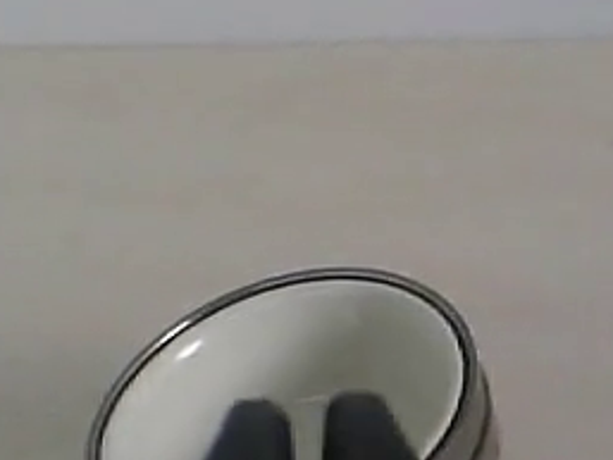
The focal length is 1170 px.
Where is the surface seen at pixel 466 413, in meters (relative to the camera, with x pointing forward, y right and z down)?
(0.381, 0.051, 0.059)

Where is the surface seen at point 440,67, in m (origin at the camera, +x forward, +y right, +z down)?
(0.783, 0.090, -0.109)

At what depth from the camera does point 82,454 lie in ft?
1.75

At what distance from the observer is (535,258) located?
0.58 m

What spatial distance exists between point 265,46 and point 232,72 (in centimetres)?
3.3

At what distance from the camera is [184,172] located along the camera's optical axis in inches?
29.20

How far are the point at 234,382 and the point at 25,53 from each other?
1.994ft

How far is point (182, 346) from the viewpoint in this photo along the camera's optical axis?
461mm

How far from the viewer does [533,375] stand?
0.51 m

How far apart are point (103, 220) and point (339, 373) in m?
0.30

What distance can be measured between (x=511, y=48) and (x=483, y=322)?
0.26m

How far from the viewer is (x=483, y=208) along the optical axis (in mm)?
628

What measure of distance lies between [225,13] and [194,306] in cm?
30.2

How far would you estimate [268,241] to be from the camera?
648mm

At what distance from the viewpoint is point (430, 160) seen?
0.69 metres

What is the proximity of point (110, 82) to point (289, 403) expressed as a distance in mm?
492

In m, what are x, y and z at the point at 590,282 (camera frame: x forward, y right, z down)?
(0.554, 0.133, 0.024)

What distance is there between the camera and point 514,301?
555 mm
